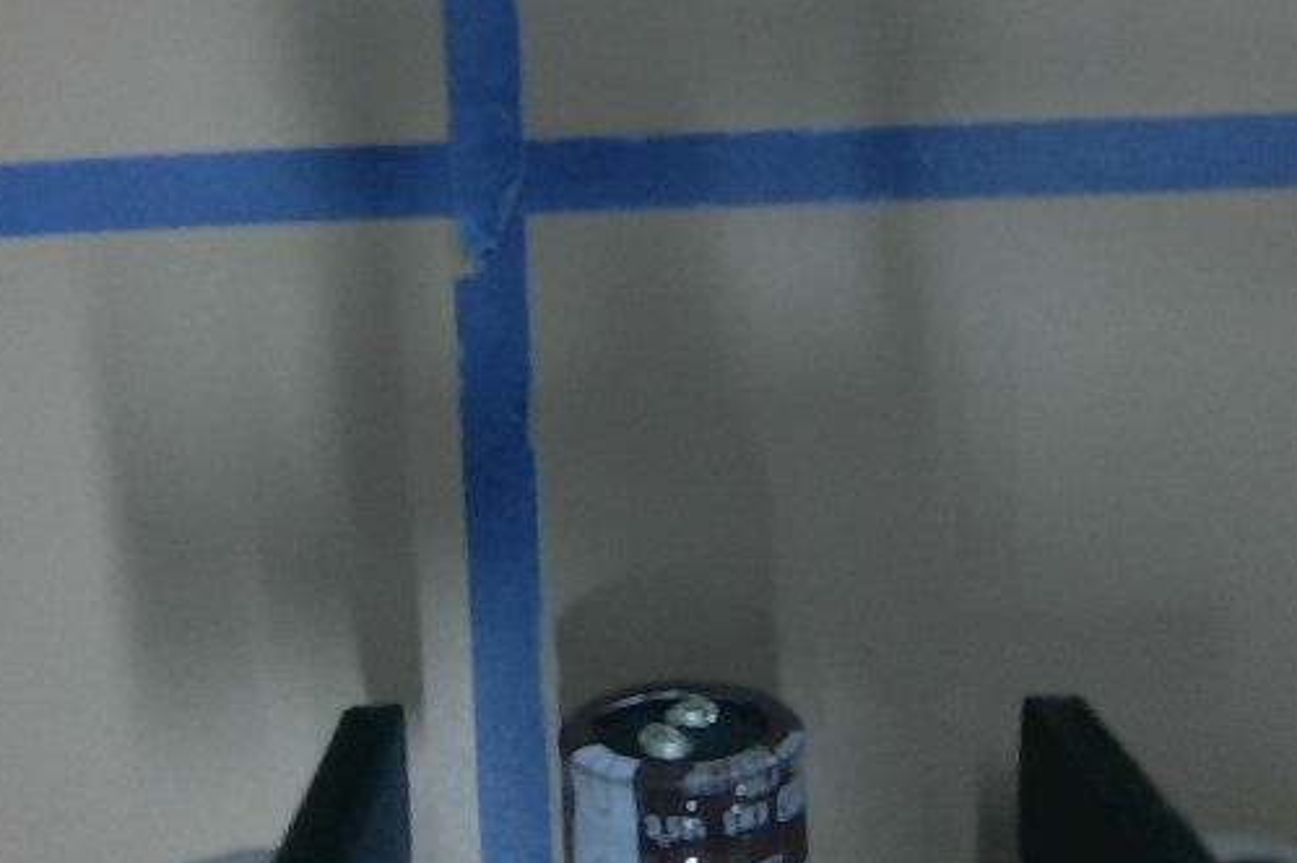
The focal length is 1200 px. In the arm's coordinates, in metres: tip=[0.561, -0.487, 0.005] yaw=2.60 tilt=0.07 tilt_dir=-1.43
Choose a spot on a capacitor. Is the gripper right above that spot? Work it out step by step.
Capacitor: pixel (684, 775)
Where the gripper would land: (705, 745)
Error right in the picture ≈ -0.003 m
Error up in the picture ≈ 0.004 m
Picture right, in the arm's axes = (cos(yaw), sin(yaw)) = (cos(2.60), sin(2.60)) = (-0.857, 0.516)
Picture up, in the arm's axes = (-sin(yaw), cos(yaw)) = (-0.516, -0.857)
Move = error right × picture right + error up × picture up = -0.003 × (-0.857, 0.516) + 0.004 × (-0.516, -0.857) = (0.001, -0.005) m
New position = tip + move = (0.561, -0.487) + (0.001, -0.005) = (0.562, -0.492) m
Distance to move = √(0.001² + (-0.005)²) = 0.005 m
Lined up (within 0.02 m)? 0.005 < 0.02, so yes
